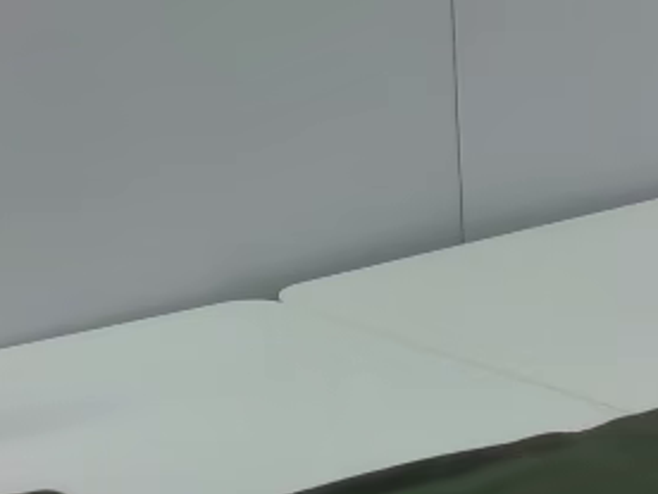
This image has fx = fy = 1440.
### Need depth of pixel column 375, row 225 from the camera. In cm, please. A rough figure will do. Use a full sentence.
The range from the camera to pixel column 375, row 225 is 99 cm.

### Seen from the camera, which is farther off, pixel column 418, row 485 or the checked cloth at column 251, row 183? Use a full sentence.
I don't see a checked cloth.

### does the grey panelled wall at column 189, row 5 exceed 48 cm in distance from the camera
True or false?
true

